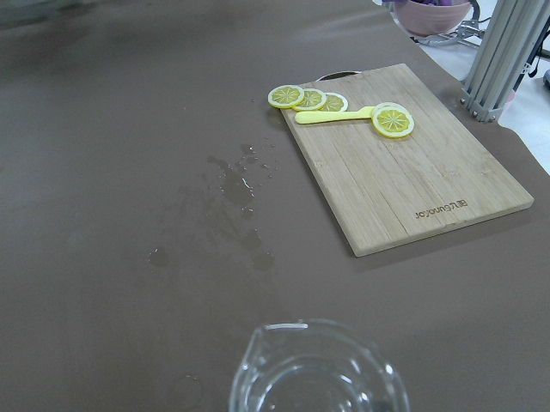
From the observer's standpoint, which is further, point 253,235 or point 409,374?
point 253,235

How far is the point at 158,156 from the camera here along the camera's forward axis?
1.898 feet

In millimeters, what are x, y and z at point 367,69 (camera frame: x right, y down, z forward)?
(164, -244, 713)

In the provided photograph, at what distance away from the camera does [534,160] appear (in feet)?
1.810

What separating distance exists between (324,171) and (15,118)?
51.2 cm

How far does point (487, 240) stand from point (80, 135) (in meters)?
0.591

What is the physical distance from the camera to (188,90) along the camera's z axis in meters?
0.683

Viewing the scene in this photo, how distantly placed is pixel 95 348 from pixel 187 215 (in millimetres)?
182

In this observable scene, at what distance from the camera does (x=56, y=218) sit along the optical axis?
0.508 m

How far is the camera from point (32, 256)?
47.2cm

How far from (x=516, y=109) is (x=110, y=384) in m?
0.843

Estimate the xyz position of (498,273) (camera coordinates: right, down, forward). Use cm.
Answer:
(25.0, 7.7, 44.6)

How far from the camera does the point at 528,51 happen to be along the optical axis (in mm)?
519

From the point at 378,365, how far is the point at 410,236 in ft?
0.499

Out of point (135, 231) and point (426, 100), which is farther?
point (426, 100)

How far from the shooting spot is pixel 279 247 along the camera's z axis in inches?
18.65

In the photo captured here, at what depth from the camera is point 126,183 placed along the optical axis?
54.6cm

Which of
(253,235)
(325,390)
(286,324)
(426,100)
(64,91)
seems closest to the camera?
(325,390)

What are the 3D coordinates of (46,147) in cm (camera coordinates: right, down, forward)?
(-34.5, -8.7, 59.7)

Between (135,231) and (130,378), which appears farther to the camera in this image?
(135,231)

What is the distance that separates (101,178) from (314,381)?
0.389 meters

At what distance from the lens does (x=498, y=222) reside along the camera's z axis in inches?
19.29

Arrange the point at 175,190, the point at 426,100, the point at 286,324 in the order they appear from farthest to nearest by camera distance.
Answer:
the point at 426,100, the point at 175,190, the point at 286,324
